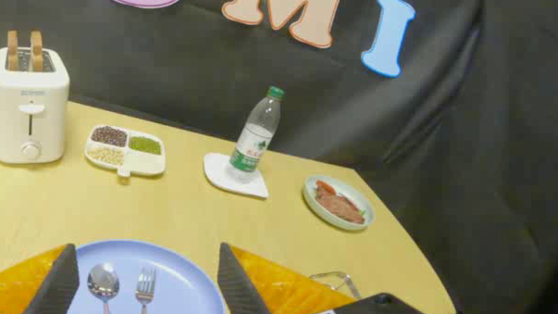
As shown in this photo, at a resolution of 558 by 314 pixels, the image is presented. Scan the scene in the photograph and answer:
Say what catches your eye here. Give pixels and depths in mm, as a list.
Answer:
- metal spoon (106,312): 241 mm

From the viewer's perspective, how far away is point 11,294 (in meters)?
0.07

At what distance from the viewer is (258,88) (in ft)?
3.10

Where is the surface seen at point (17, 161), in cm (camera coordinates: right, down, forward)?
(-40.3, 1.9, 34.6)

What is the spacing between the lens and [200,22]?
0.77 meters

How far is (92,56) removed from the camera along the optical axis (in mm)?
705

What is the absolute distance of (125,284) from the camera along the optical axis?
28.9cm

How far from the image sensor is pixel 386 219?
815mm

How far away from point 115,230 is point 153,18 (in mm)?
683

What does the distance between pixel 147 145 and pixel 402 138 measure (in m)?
1.04

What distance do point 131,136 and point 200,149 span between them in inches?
7.20

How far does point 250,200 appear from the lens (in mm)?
613

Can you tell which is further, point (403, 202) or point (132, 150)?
point (403, 202)

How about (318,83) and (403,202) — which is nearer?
(318,83)

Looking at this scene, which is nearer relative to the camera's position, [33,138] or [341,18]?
[33,138]

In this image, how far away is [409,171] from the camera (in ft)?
4.49

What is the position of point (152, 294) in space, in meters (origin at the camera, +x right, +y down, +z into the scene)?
(-0.129, 0.187, 0.297)

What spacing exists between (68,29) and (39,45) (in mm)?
401
